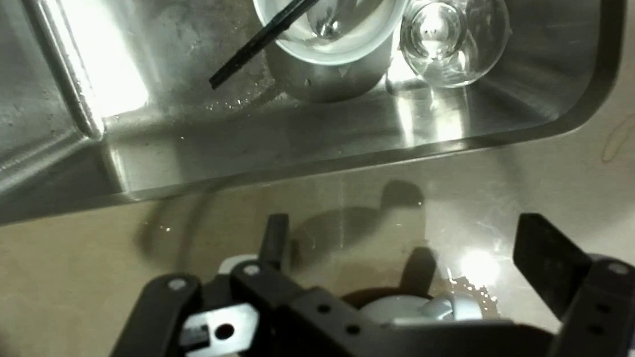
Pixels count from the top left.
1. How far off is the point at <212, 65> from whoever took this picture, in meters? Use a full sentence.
The depth of the point at <212, 65> is 0.393 meters.
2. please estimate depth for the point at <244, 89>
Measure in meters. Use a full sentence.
The range from the camera to the point at <244, 89> is 0.396 meters.
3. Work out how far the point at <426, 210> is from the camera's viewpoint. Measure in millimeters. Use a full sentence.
The point at <426, 210> appears at a camera distance of 229 millimeters.
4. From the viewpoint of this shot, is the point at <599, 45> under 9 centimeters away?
no
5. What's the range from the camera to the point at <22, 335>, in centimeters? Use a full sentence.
The point at <22, 335> lies at roughly 27.8 centimeters from the camera.
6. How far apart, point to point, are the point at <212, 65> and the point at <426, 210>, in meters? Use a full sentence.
The straight-line distance between the point at <212, 65> and the point at <426, 210> is 0.258 meters.
